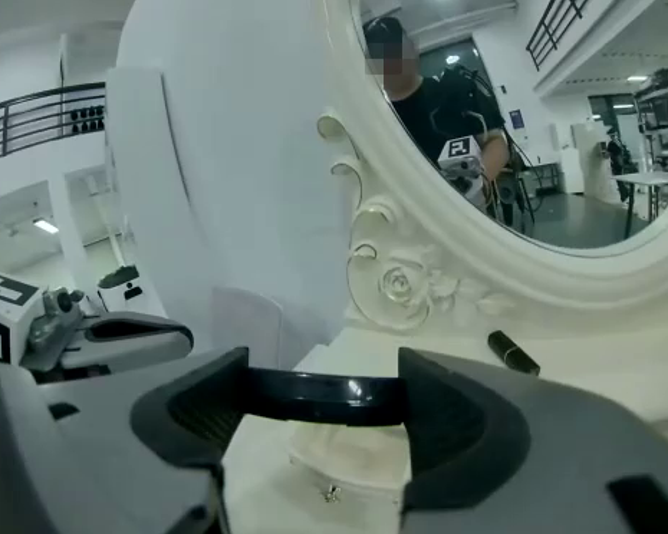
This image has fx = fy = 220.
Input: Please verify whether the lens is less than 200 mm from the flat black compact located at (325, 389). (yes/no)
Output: yes
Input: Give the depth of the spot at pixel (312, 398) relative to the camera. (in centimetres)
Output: 8.2 cm
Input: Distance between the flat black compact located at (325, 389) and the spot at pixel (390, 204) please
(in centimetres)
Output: 20.9 cm
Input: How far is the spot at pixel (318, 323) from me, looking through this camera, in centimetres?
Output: 53.5 cm
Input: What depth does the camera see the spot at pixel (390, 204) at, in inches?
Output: 9.4 in
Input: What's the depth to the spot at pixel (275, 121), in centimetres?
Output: 36.4 cm
